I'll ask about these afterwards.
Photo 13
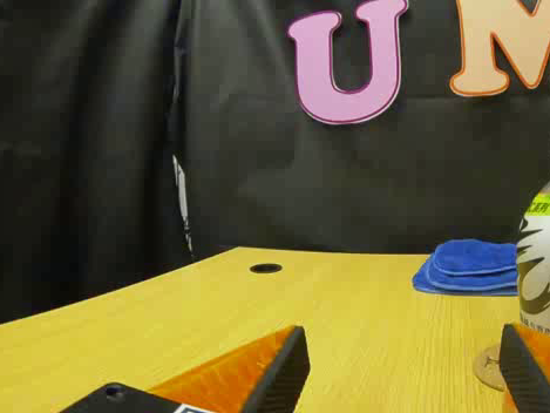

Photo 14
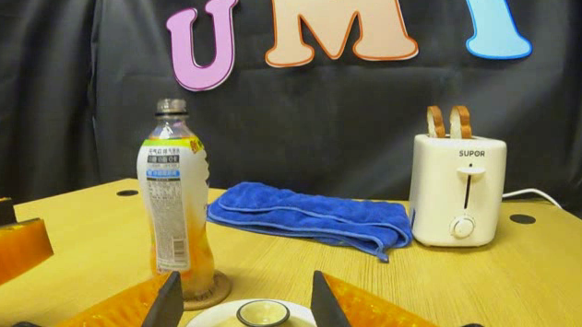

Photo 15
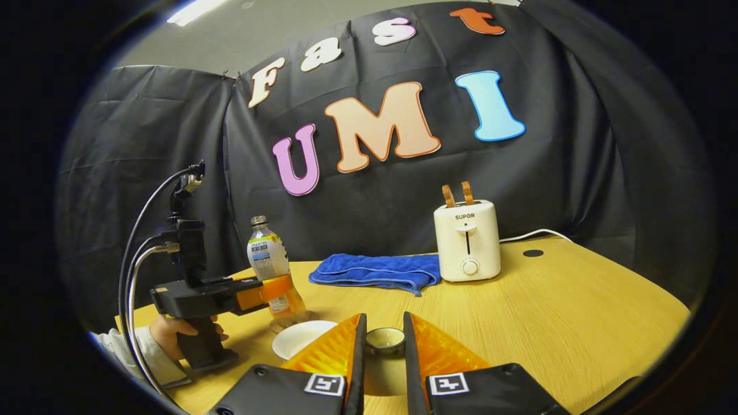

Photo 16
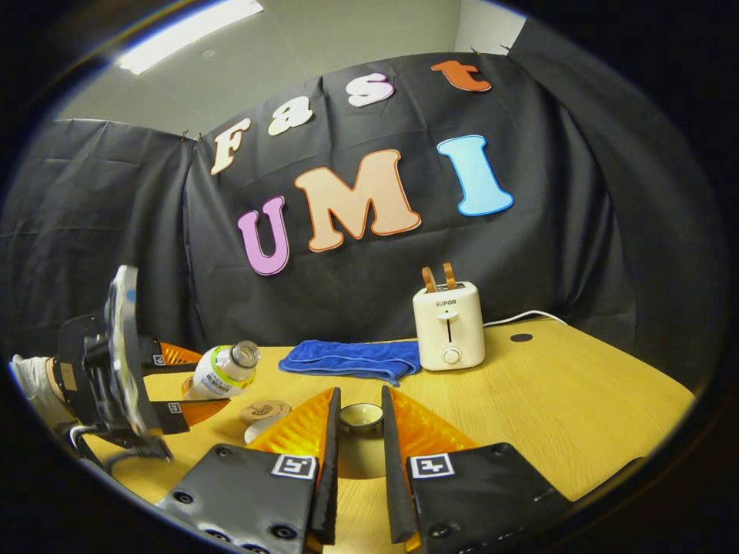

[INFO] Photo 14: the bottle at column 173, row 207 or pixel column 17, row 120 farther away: Pixel column 17, row 120
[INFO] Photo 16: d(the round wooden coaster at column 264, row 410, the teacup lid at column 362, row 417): 33.2 centimeters
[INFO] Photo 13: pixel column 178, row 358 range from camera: 32.0 centimeters
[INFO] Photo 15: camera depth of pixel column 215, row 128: 122.3 centimeters
